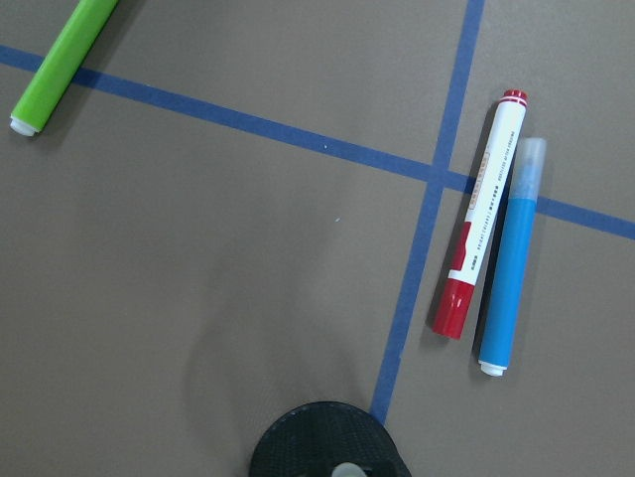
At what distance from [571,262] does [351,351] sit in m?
0.137

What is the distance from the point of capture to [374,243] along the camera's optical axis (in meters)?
0.260

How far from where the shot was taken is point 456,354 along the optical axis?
0.258m

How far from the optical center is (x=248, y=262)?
25.5cm

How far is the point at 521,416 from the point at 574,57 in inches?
8.43

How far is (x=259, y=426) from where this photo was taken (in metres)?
0.248

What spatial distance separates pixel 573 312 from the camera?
0.264m

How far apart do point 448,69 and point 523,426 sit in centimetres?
20.9

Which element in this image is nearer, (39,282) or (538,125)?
(39,282)

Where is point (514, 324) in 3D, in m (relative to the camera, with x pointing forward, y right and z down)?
(0.252, 0.108, 0.046)

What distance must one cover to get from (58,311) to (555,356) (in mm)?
276

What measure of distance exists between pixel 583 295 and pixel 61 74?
0.318 metres

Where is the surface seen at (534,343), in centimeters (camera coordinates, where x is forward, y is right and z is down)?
(26.2, 12.3, 5.8)

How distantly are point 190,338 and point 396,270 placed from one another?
120 mm

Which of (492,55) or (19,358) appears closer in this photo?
(19,358)

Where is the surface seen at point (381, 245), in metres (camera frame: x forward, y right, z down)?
(0.260, 0.036, 0.003)

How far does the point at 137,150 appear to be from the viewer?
0.840ft

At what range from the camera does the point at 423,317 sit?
0.259 m

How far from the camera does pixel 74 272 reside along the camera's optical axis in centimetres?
24.9

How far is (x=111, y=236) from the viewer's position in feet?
0.825
